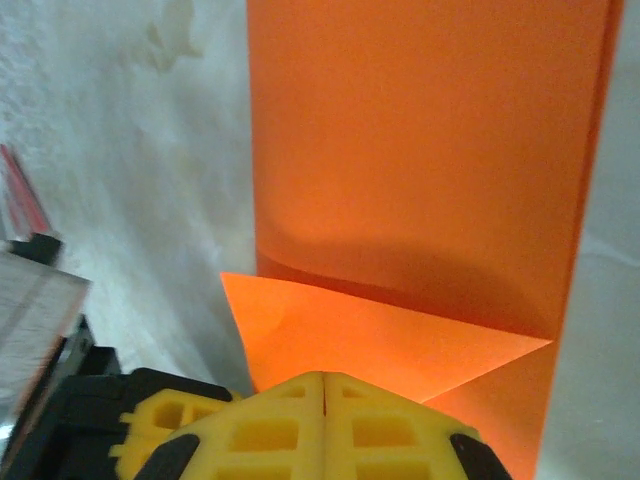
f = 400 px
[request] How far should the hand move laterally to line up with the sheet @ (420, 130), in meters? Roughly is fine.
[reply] 0.02 to the right
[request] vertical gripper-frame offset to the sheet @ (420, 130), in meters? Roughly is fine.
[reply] 0.06 up
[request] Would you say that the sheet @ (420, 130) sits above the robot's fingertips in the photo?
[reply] yes
